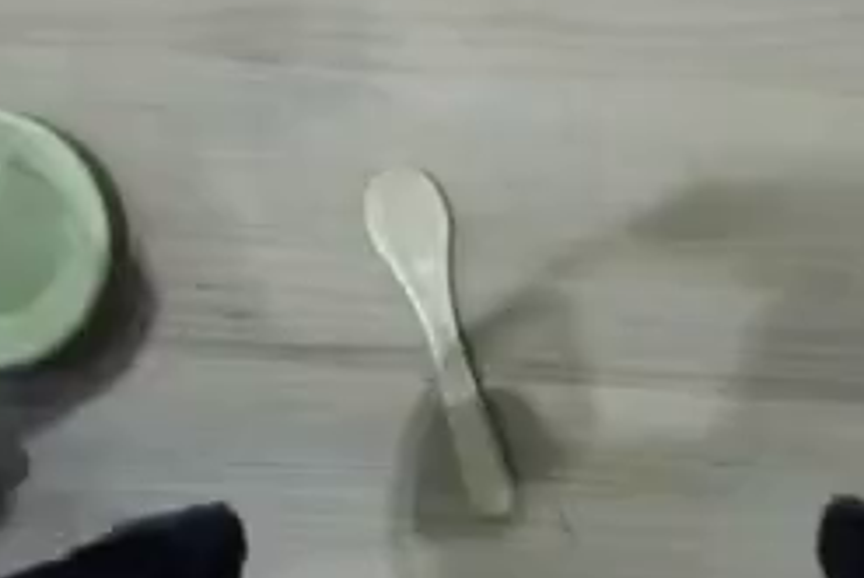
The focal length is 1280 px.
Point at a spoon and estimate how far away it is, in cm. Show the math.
Location: (407, 211)
Edges: (396, 170), (478, 514)
Size in the image = sqrt((478 - 396)^2 + (514 - 170)^2) = 354 px
Actual size: about 10.9 cm
Distance = focal length * actual size / size in the image = 1280 * 10.9 / 354 = 39.4 cm
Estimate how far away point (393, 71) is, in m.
0.39
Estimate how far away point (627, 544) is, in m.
0.40
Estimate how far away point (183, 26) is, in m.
0.39
